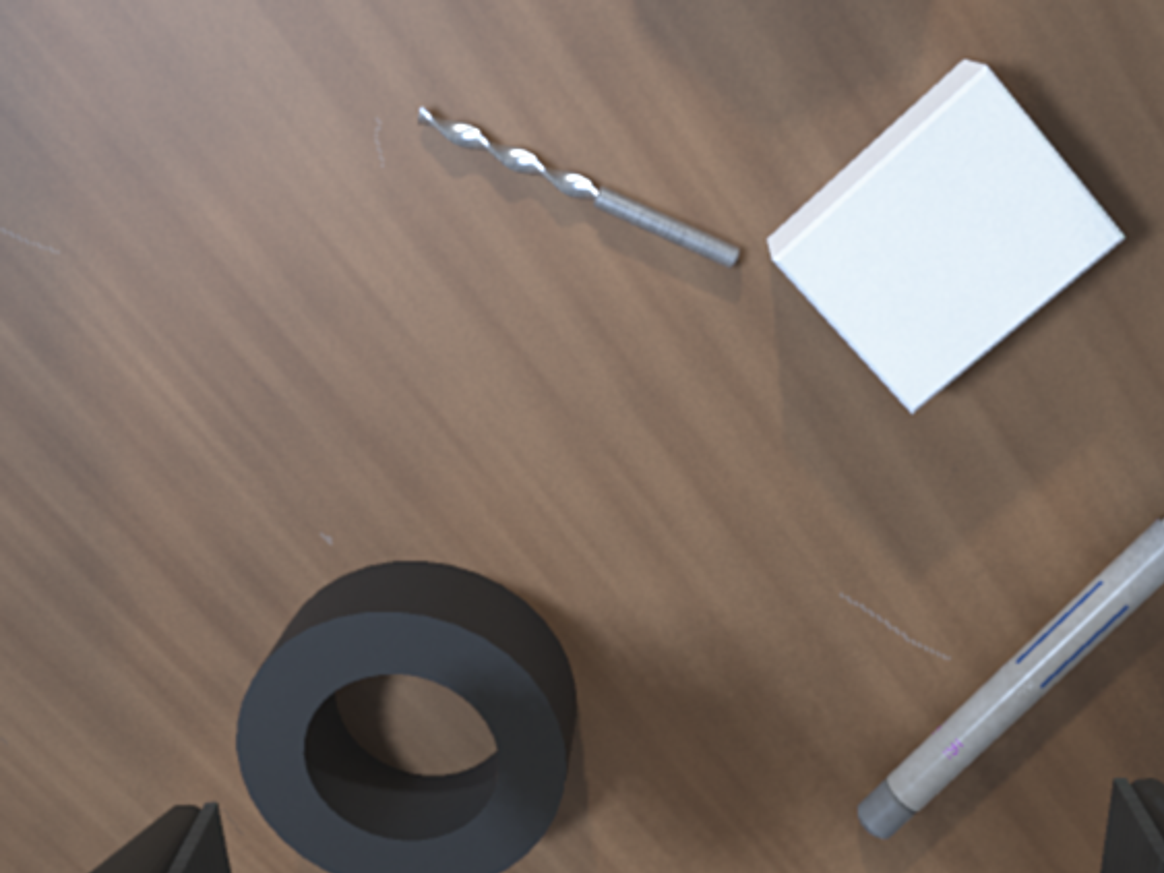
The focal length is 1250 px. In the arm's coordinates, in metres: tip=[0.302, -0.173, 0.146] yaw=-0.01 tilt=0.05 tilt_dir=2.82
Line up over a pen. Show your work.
Pen: pixel (1045, 660)
Where the gripper would land: (677, 603)
Offset right in the picture ≈ 0.060 m
Offset up in the picture ≈ -0.006 m
Picture right, in the arm's axes = (cos(yaw), sin(yaw)) = (cos(-0.01), sin(-0.01)) = (1.000, -0.010)
Picture up, in the arm's axes = (-sin(yaw), cos(yaw)) = (0.010, 1.000)
Move = offset right × picture right + offset up × picture up = 0.060 × (1.000, -0.010) + (-0.006) × (0.010, 1.000) = (0.060, -0.007) m
Goal = tip + move = (0.302, -0.173) + (0.060, -0.007) = (0.362, -0.180) m
Distance to move = √(0.060² + (-0.007)²) = 0.060 m
Lined up before moving (within 0.02 m)? 0.060 ≥ 0.02, so no
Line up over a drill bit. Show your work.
Drill bit: pixel (590, 193)
Where the gripper would land: (677, 603)
Offset right in the picture ≈ -0.012 m
Offset up in the picture ≈ 0.070 m
Picture right, in the arm's axes = (cos(yaw), sin(yaw)) = (cos(-0.01), sin(-0.01)) = (1.000, -0.010)
Picture up, in the arm's axes = (-sin(yaw), cos(yaw)) = (0.010, 1.000)
Move = offset right × picture right + offset up × picture up = -0.012 × (1.000, -0.010) + 0.070 × (0.010, 1.000) = (-0.011, 0.070) m
Goal = tip + move = (0.302, -0.173) + (-0.011, 0.070) = (0.291, -0.103) m
Distance to move = √((-0.011)² + 0.070²) = 0.071 m
Lined up before moving (within 0.02 m)? 0.071 ≥ 0.02, so no
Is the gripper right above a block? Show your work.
Block: pixel (943, 234)
Where the gripper would land: (677, 603)
Offset right in the picture ≈ 0.038 m
Offset up in the picture ≈ 0.065 m
Picture right, in the arm's axes = (cos(yaw), sin(yaw)) = (cos(-0.01), sin(-0.01)) = (1.000, -0.010)
Picture up, in the arm's axes = (-sin(yaw), cos(yaw)) = (0.010, 1.000)
Move = offset right × picture right + offset up × picture up = 0.038 × (1.000, -0.010) + 0.065 × (0.010, 1.000) = (0.039, 0.065) m
Goal = tip + move = (0.302, -0.173) + (0.039, 0.065) = (0.341, -0.108) m
Distance to move = √(0.039² + 0.065²) = 0.076 m
Lined up (within 0.02 m)? 0.076 ≥ 0.02, so no
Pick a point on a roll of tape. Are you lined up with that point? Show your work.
Roll of tape: pixel (383, 801)
Where the gripper would land: (677, 603)
Offset right in the picture ≈ -0.052 m
Offset up in the picture ≈ -0.033 m
Picture right, in the arm's axes = (cos(yaw), sin(yaw)) = (cos(-0.01), sin(-0.01)) = (1.000, -0.010)
Picture up, in the arm's axes = (-sin(yaw), cos(yaw)) = (0.010, 1.000)
Move = offset right × picture right + offset up × picture up = -0.052 × (1.000, -0.010) + (-0.033) × (0.010, 1.000) = (-0.052, -0.032) m
Goal = tip + move = (0.302, -0.173) + (-0.052, -0.032) = (0.250, -0.205) m
Distance to move = √((-0.052)² + (-0.032)²) = 0.061 m
Lined up (within 0.02 m)? 0.061 ≥ 0.02, so no
